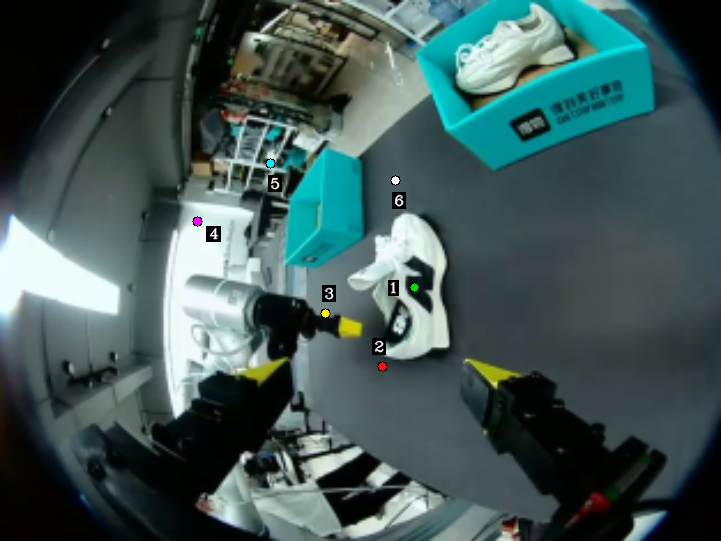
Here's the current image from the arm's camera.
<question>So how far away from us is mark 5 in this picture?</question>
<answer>Mark 5 has a depth from the camera of 359 centimeters.</answer>
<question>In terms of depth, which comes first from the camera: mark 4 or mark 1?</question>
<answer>Of mark 4 and mark 1, the camera is closer to mark 1.</answer>
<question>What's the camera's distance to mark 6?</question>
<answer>Looking through the camera, mark 6 is about 59 centimeters away.</answer>
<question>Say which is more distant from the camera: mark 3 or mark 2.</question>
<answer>Between mark 3 and mark 2, the one lying at greater depth is mark 3.</answer>
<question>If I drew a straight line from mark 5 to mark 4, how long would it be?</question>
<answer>The straight-line distance between mark 5 and mark 4 is 203 centimeters.</answer>
